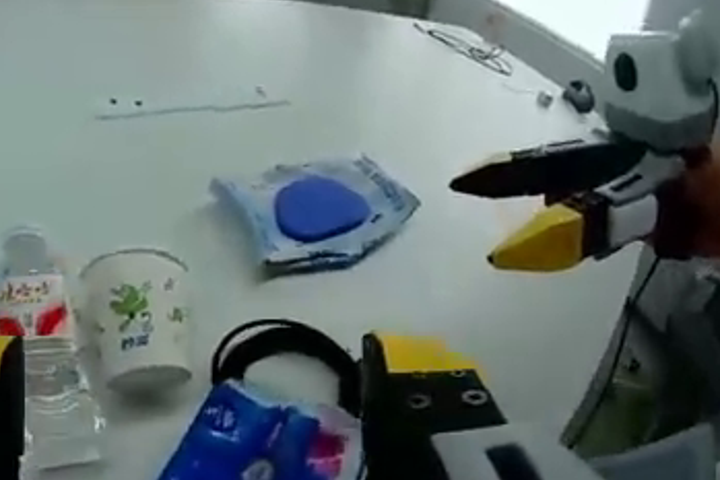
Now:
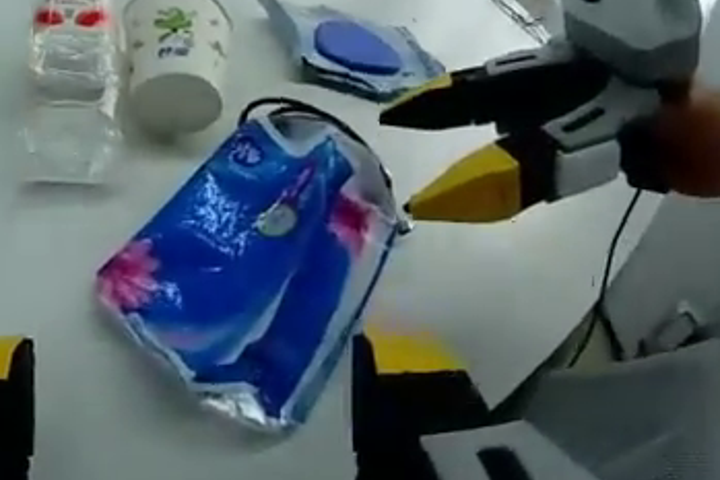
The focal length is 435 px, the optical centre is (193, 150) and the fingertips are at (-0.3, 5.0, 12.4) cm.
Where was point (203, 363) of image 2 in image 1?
out of view
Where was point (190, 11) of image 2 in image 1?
[143, 284]
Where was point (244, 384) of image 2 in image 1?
out of view
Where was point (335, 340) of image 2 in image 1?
out of view
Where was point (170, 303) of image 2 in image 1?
out of view
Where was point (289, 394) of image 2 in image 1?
out of view
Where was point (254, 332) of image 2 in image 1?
out of view
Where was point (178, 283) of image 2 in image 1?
out of view
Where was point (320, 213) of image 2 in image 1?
[294, 461]
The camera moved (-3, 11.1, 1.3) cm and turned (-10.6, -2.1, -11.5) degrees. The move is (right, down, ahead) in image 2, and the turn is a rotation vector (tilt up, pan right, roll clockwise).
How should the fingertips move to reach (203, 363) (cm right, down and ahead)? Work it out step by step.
Match in image 1: out of view, so can't triangulate
Estimated depth: about 14.9 cm
Right of the camera: about 0.4 cm
Down from the camera: about 8.0 cm
From the fingertips = (right, down, depth) - fingertips = (0.4, 8.0, 14.9) - (-0.3, 5.0, 12.4) = (0.7, 3.0, 2.5) cm
Between the fingers? no
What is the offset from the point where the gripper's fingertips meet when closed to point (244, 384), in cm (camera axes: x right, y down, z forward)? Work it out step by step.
Match in image 1: out of view, so can't triangulate
Estimated depth: about 15.4 cm
Right of the camera: about 2.0 cm
Down from the camera: about 9.3 cm
From the fingertips = (right, down, depth) - fingertips = (2.0, 9.3, 15.4) - (-0.3, 5.0, 12.4) = (2.3, 4.3, 3.0) cm
Between the fingers? no
